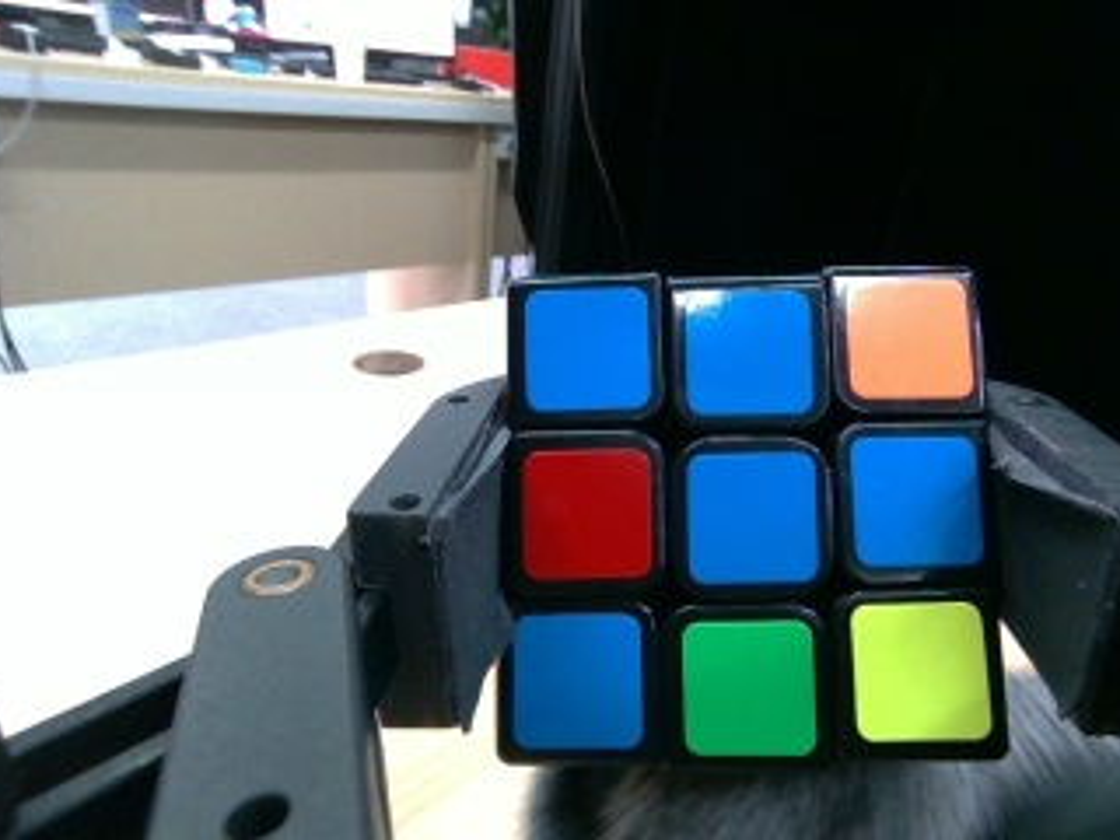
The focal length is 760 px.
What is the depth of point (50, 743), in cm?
6.1
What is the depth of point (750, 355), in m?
0.099
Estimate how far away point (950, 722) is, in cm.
9.0
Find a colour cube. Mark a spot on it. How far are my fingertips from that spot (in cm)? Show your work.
Where the fingertips would meet: at (729, 463), depth: about 11.2 cm
Colour cube: at (750, 579), depth: about 9.5 cm
Forward = object depth - fingertip depth = 9.5 - 11.2 = -1.7 cm
Right of the fingertips: about 0.1 cm
Down from the fingertips: about 1.3 cm
Straight-line distance = sqrt(forward^2 + right^2 + down^2) = sqrt((-1.7)^2 + 0.1^2 + 1.3^2) = 2.1 cm
